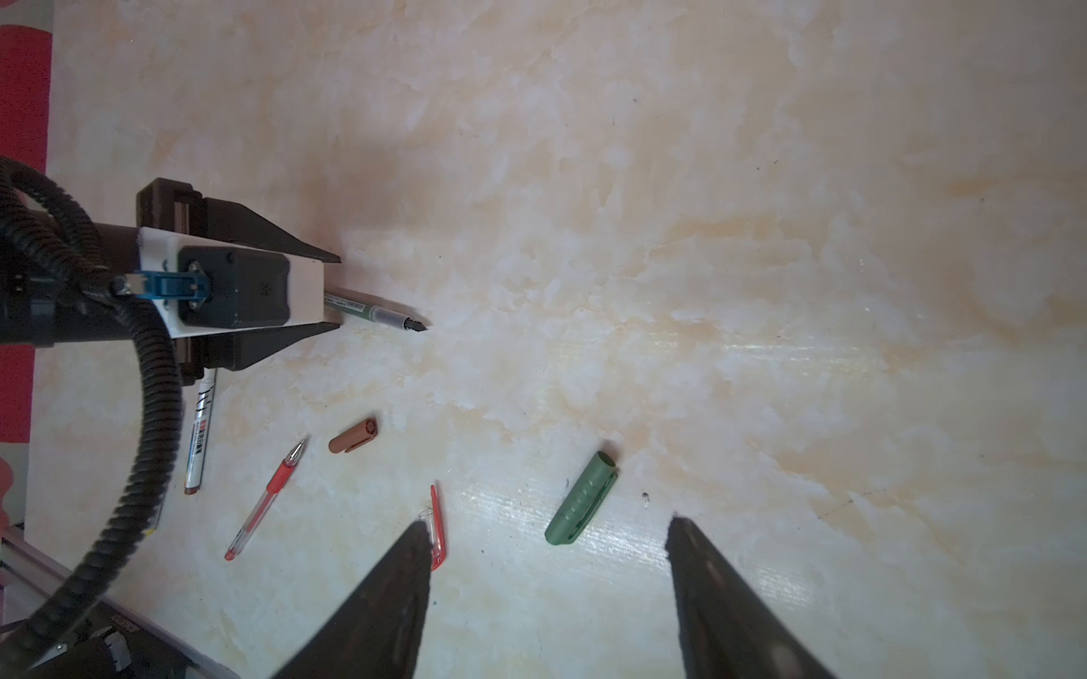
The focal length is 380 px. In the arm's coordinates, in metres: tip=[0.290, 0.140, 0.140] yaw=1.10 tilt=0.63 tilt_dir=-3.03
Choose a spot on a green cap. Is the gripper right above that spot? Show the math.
Green cap: pixel (598, 477)
Spot straight below the gripper: (630, 429)
Offset right in the picture ≈ -0.016 m
Offset up in the picture ≈ -0.024 m
Picture right, in the arm's axes = (cos(yaw), sin(yaw)) = (cos(1.10), sin(1.10)) = (0.454, 0.891)
Picture up, in the arm's axes = (-sin(yaw), cos(yaw)) = (-0.891, 0.454)
Move = offset right · picture right + offset up · picture up = -0.016 · (0.454, 0.891) + (-0.024) · (-0.891, 0.454) = (0.014, -0.025) m
New position = tip + move = (0.290, 0.140) + (0.014, -0.025) = (0.304, 0.115) m
Distance to move = √(0.014² + (-0.025)²) = 0.029 m
Lined up (within 0.02 m)? 0.029 ≥ 0.02, so no
